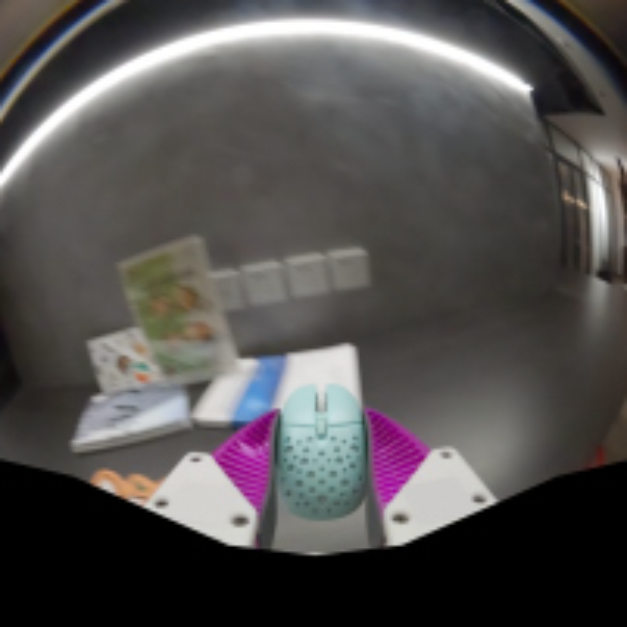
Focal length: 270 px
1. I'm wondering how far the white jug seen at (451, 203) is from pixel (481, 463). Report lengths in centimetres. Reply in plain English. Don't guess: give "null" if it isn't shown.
null
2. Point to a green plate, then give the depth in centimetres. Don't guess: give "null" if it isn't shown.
null
